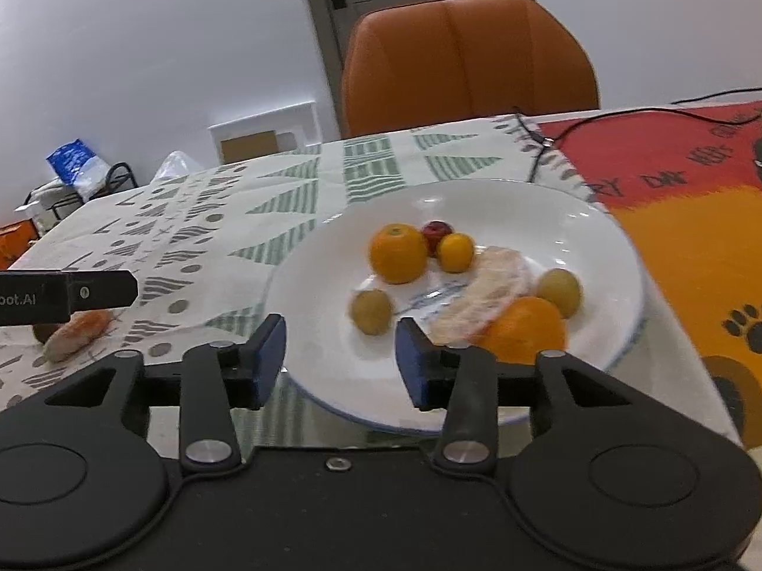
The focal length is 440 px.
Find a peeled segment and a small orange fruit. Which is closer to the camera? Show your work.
Peeled segment: at (478, 296), depth ≈ 22.4 cm
Small orange fruit: at (455, 251), depth ≈ 26.3 cm
Comparison: 22.4 < 26.3
Closer: peeled segment
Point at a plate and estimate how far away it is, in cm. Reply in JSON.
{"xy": [614, 237], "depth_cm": 21.0}
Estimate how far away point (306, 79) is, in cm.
168.6
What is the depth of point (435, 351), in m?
0.096
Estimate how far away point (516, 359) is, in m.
0.169
